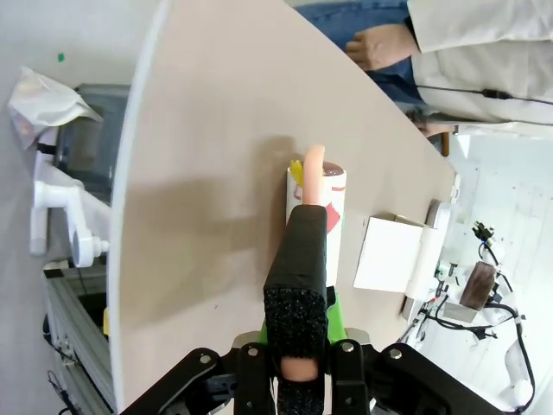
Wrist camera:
the spot at pixel 292,77 z distance from camera = 22.6cm.
viewer distance to the spot at pixel 425,114 = 73.1cm.
closest to lens, the spot at pixel 345,283 or the spot at pixel 88,97 = The spot at pixel 345,283.
the spot at pixel 61,144 / the spot at pixel 63,100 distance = 21.1cm.
farther from camera (the spot at pixel 151,78 vs the spot at pixel 63,100) = The spot at pixel 63,100.
